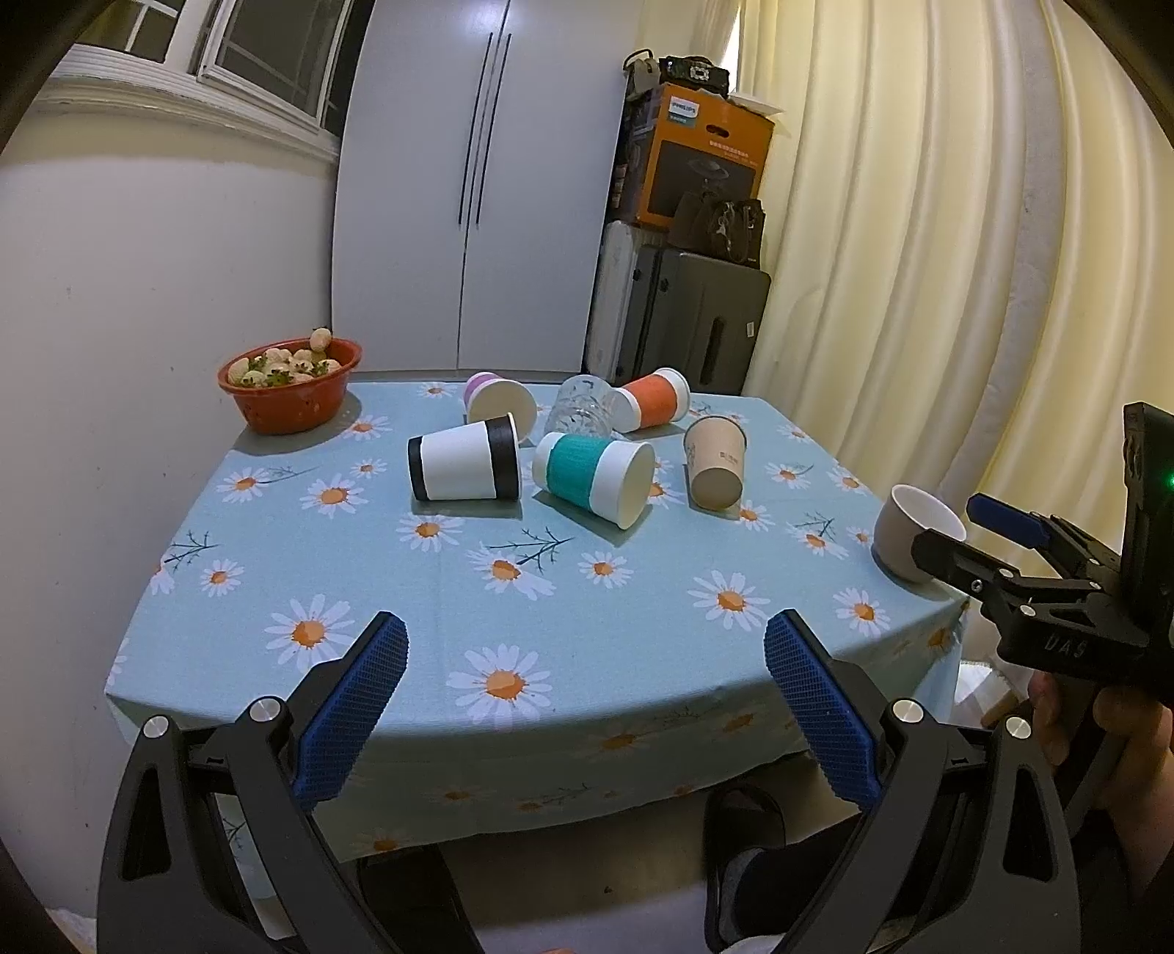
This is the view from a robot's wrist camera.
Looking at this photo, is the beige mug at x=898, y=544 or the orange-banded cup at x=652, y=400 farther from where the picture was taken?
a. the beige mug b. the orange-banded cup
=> b. the orange-banded cup
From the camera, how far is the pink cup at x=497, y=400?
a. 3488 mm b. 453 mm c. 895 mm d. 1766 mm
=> b. 453 mm
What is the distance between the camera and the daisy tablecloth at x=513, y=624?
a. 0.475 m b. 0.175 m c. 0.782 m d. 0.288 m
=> d. 0.288 m
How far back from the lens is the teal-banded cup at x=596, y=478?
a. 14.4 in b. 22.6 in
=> a. 14.4 in
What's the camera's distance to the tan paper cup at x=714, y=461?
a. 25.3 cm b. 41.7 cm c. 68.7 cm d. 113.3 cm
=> b. 41.7 cm
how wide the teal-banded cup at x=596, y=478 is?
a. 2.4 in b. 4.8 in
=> a. 2.4 in
